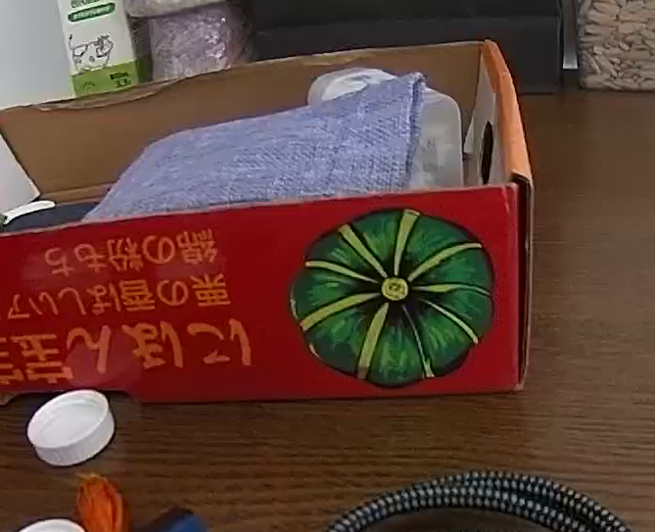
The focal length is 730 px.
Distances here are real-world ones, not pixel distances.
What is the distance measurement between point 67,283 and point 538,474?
15.5 centimetres

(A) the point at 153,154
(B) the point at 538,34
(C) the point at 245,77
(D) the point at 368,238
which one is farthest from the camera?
(B) the point at 538,34

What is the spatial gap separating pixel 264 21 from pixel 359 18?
0.084 metres

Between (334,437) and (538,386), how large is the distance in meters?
0.067

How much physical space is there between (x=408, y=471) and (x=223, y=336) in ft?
0.233

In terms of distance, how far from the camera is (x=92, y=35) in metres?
0.680

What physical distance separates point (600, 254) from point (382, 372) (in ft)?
0.432

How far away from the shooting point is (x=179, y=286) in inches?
8.60

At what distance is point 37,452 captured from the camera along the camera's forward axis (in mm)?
226

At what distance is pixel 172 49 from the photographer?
0.651 meters

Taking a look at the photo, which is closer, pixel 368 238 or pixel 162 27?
pixel 368 238

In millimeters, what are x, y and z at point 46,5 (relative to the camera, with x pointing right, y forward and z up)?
(-344, 792, 314)

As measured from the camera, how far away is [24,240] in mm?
218

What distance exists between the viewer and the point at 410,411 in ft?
0.729

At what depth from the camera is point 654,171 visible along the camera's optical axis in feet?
1.251

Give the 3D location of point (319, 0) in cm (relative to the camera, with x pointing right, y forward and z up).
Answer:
(-1.2, 58.4, 22.2)

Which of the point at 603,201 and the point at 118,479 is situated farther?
the point at 603,201

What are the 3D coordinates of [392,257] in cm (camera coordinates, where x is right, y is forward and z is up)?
(1.8, 20.3, 0.2)

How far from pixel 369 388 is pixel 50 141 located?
325 millimetres

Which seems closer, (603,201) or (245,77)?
(603,201)

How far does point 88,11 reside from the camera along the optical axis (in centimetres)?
66.8

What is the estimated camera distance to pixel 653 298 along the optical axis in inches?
10.31

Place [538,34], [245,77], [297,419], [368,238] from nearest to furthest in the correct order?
[368,238]
[297,419]
[245,77]
[538,34]
